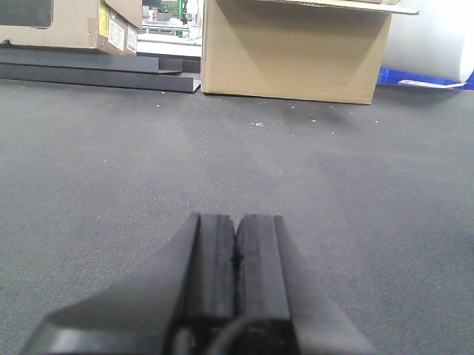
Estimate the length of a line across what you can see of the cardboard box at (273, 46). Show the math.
Physical size ~ 44.7 cm
Endpoints: (203, 41), (383, 54)
Size in pixels = sqrt((383 - 203)**2 + (54 - 41)**2) = 180 px
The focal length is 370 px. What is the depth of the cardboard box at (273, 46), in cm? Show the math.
Depth = focal length * physical size / size in pixels = 370 * 44.7 / 180 = 91.9 cm
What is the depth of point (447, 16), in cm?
97.8
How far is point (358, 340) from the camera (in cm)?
6.4
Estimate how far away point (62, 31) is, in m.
0.847
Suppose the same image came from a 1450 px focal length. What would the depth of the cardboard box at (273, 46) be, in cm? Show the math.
Depth = focal length * physical size / size in pixels = 1450 * 44.7 / 180 = 360.1 cm
